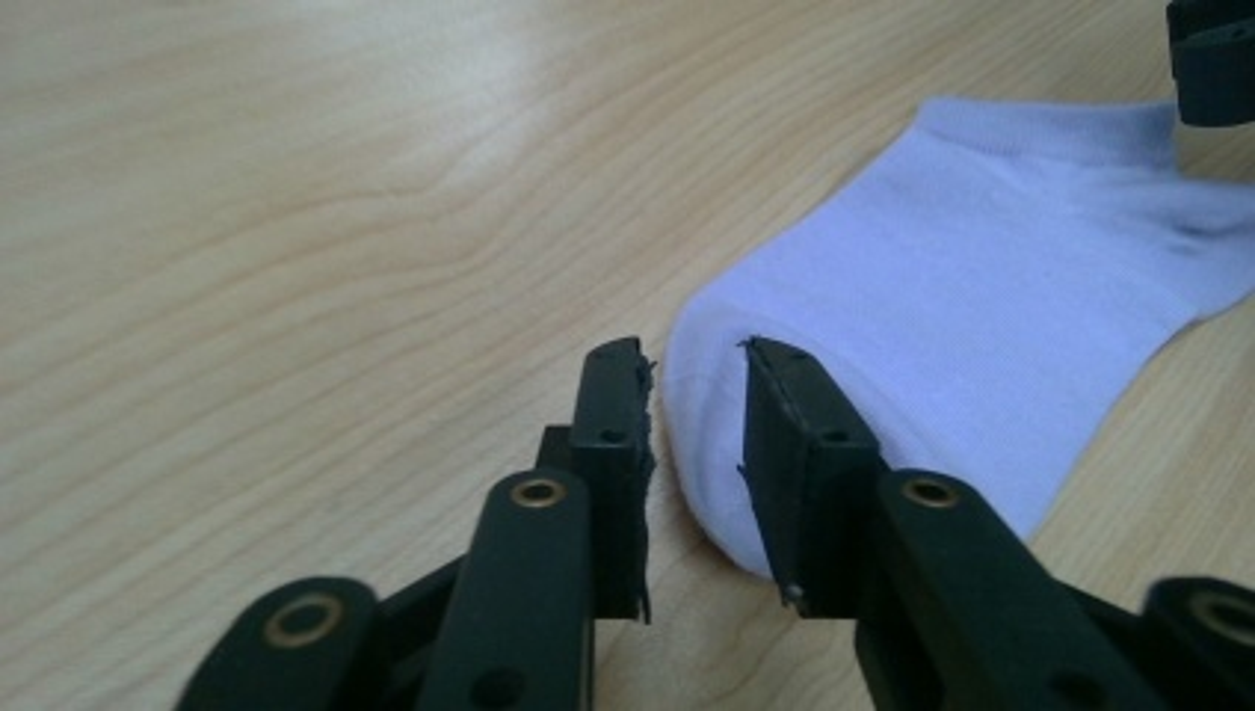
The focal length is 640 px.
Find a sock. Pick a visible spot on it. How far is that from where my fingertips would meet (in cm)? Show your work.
Where the fingertips would meet: pixel (682, 398), depth ~ 11.4 cm
Sock: pixel (981, 285), depth ~ 15.9 cm
Ahead = object depth - fingertip depth = 15.9 - 11.4 = 4.5 cm
Right of the fingertips ~ 7.8 cm
Down from the fingertips ~ -2.5 cm
Distance = sqrt(ahead**2 + right**2 + down**2) = sqrt(4.5**2 + 7.8**2 + (-2.5)**2) = 9.3 cm
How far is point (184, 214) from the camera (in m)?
0.149
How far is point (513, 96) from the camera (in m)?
0.183
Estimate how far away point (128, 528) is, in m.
0.112
